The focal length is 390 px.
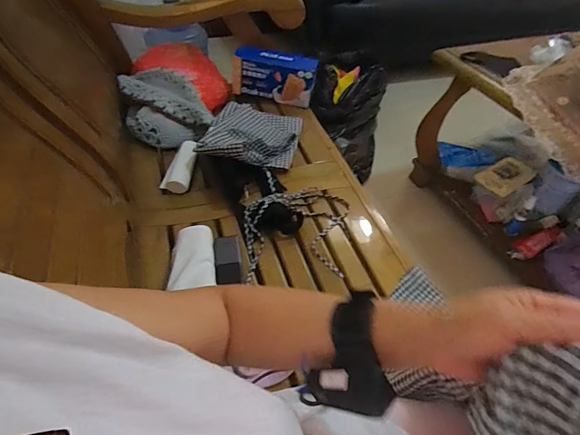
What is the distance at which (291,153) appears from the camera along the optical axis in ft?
3.36

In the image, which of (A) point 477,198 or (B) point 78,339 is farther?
(A) point 477,198

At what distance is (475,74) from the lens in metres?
1.03

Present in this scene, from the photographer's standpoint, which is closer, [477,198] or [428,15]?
[477,198]

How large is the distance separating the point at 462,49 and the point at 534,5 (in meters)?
1.02

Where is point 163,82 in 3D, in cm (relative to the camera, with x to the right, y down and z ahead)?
(-35.9, -38.4, 109.9)

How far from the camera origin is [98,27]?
1085mm

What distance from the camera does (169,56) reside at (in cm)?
114.7

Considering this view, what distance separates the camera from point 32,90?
66.1cm

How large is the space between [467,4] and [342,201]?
4.175 feet

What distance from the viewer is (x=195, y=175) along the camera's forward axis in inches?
38.76

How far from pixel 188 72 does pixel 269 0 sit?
32.3 cm

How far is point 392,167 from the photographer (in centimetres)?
153.0

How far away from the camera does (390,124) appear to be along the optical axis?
170.1 cm

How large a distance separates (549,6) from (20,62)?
2.16 m

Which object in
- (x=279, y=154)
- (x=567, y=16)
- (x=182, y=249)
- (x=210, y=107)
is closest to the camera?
(x=182, y=249)

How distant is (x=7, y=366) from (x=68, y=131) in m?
0.64

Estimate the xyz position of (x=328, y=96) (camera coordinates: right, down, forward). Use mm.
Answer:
(147, -455, 1459)

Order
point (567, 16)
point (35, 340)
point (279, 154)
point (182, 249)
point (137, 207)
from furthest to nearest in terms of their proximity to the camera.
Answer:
point (567, 16) > point (279, 154) > point (137, 207) > point (182, 249) > point (35, 340)

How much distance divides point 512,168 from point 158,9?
3.755ft

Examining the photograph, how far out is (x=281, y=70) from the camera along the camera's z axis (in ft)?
3.83

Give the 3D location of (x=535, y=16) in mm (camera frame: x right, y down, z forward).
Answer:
(1131, -924, 1780)

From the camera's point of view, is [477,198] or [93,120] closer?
[93,120]
